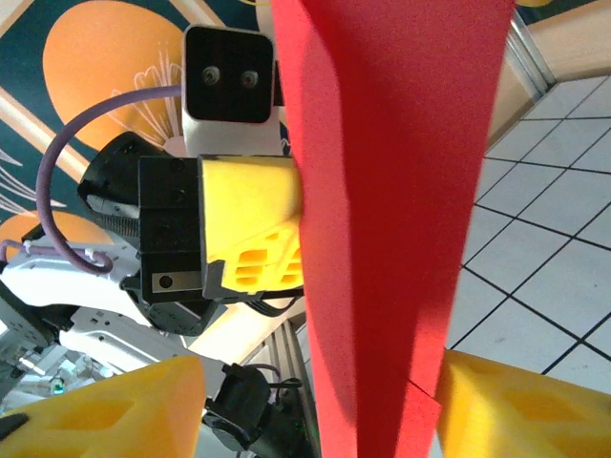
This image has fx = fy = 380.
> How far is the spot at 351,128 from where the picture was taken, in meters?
0.068 m
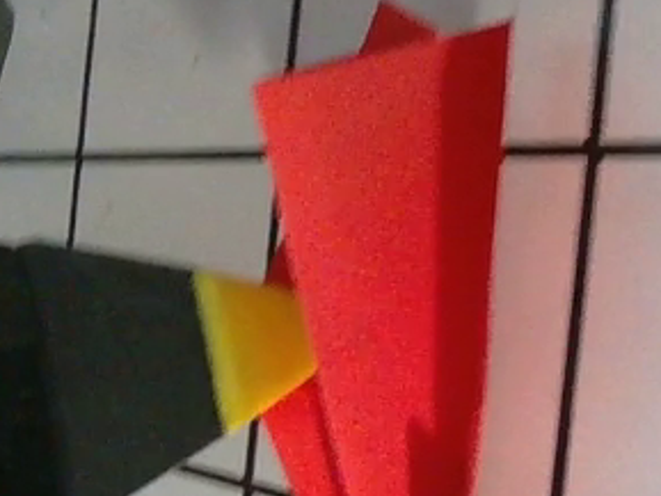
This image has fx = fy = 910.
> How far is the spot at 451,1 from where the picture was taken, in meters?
0.242 m
